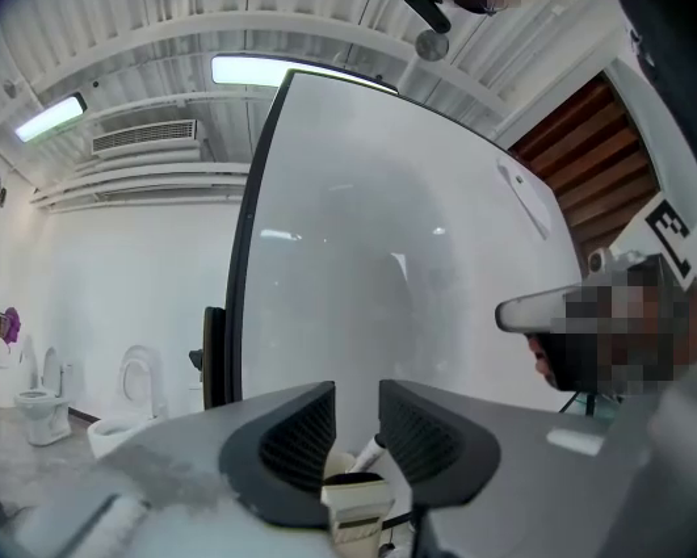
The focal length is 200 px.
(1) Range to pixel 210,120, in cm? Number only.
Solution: 128
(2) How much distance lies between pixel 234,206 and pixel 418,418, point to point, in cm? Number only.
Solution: 244
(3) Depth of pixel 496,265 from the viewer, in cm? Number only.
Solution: 35
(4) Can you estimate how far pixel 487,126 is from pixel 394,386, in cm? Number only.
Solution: 228
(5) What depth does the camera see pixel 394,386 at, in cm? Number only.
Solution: 10
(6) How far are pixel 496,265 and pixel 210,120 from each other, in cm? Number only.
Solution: 229
